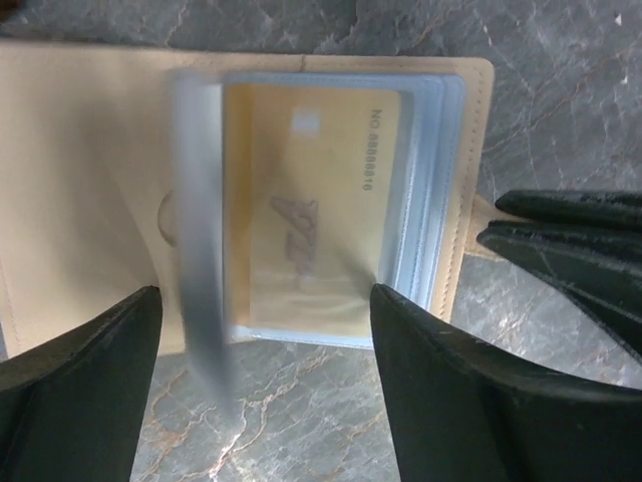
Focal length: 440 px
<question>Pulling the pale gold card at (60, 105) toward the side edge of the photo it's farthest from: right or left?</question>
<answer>right</answer>
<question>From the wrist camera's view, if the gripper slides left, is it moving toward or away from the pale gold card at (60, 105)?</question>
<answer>toward</answer>
